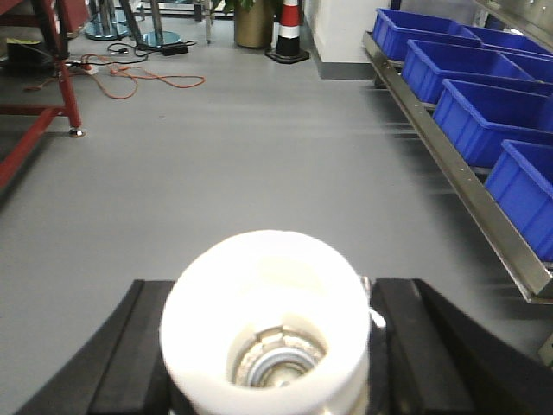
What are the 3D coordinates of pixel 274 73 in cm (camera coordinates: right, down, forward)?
(-0.8, -80.1, 285.6)

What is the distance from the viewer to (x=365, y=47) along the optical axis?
2517mm

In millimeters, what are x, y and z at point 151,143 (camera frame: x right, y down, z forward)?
(-611, -248, 2121)

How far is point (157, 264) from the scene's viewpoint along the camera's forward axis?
1.517 m

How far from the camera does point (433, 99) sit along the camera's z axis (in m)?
1.819

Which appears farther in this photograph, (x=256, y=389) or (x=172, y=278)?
(x=172, y=278)

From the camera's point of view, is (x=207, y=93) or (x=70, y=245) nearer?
(x=70, y=245)

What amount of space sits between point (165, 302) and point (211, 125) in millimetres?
2225

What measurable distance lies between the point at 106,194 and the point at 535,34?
1598 millimetres

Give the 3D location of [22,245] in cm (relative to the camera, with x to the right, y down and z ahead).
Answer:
(-90.9, 18.6, 155.3)

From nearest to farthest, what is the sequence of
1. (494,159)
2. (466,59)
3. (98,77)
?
1. (494,159)
2. (466,59)
3. (98,77)

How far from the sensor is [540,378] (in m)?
0.078

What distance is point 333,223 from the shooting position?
5.693 ft

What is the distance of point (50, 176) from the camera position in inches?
73.53

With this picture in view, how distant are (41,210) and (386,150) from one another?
1592mm

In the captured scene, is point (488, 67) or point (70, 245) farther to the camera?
point (488, 67)

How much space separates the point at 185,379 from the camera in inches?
3.42

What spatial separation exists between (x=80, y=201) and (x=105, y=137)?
496 millimetres

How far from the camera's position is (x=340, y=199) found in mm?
1855

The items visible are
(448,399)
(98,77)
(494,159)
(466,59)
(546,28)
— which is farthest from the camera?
(98,77)

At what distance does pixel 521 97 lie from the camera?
67.22 inches

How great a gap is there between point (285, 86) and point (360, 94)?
47.2 centimetres

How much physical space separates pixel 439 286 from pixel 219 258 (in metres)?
1.533
